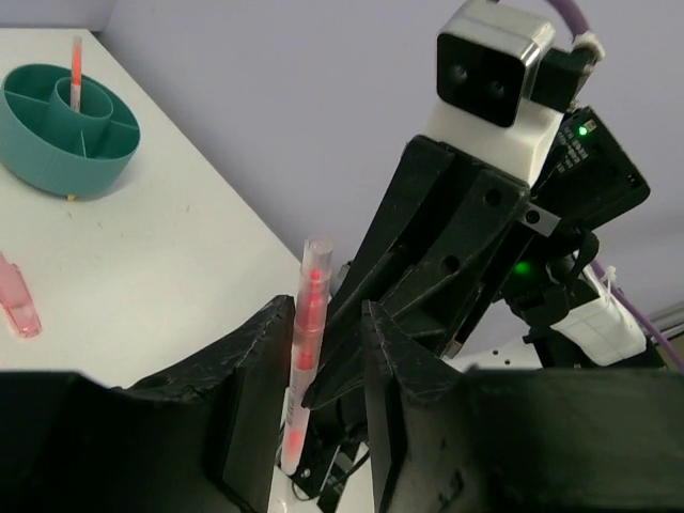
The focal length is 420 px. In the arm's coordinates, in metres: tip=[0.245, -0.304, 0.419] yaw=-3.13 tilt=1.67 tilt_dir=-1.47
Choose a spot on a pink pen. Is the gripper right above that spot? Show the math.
Pink pen: at (15, 298)
Spot straight below the gripper: below the image
Gap right in the image ≈ -0.109 m
Gap up in the image ≈ 0.188 m
Image right, in the arm's axes = (cos(yaw), sin(yaw)) = (cos(-3.13), sin(-3.13)) = (-1.000, -0.012)
Image up, in the arm's axes = (-sin(yaw), cos(yaw)) = (0.012, -1.000)
Move = gap right · image right + gap up · image up = -0.109 · (-1.000, -0.012) + 0.188 · (0.012, -1.000) = (0.111, -0.187) m
New position = tip + move = (0.245, -0.304) + (0.111, -0.187) = (0.356, -0.491) m
Length of the move = √(0.111² + (-0.187)²) = 0.217 m
Lined up (within 0.02 m)? 0.217 ≥ 0.02, so no
